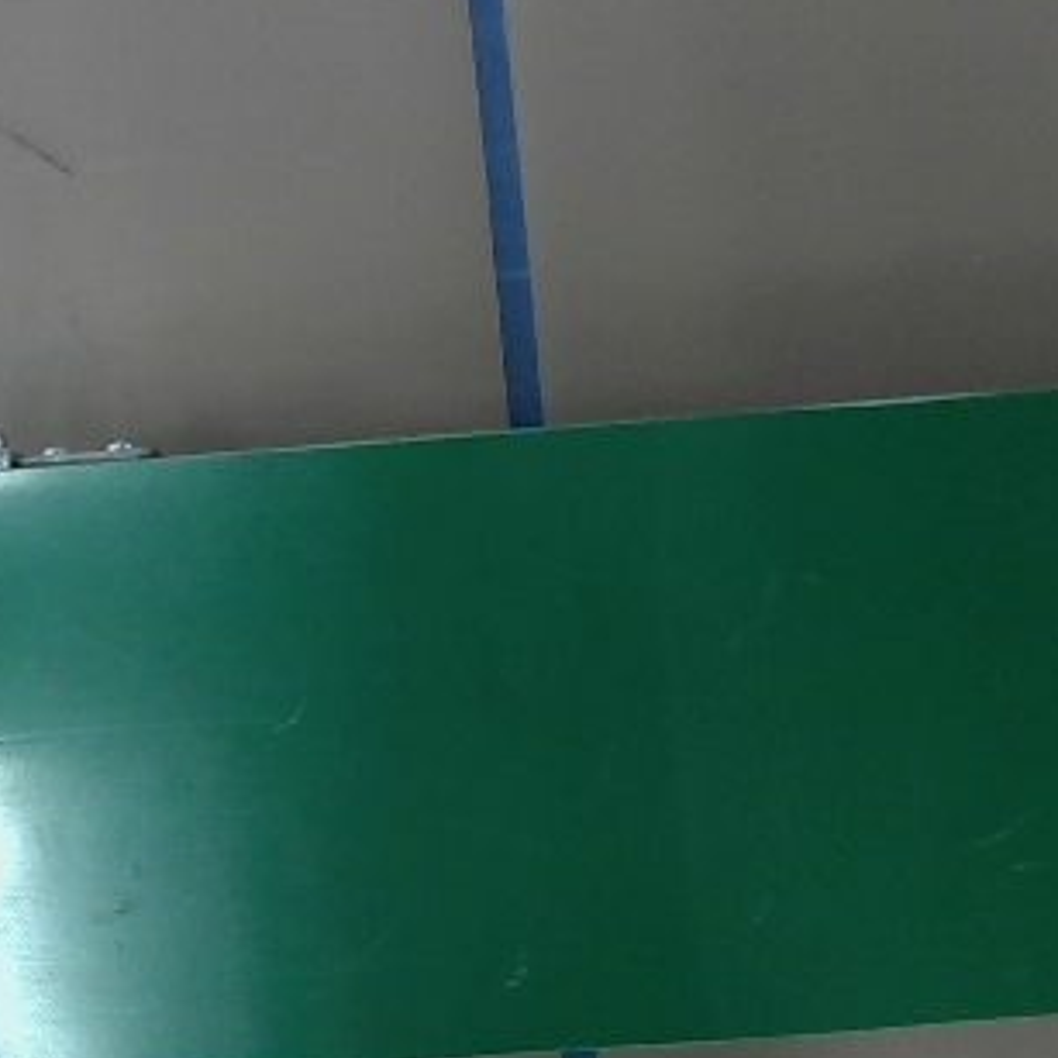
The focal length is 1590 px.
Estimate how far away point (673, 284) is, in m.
0.45
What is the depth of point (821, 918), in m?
0.38
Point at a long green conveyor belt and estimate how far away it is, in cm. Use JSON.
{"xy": [939, 708], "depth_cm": 38.3}
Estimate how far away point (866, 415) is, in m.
0.38
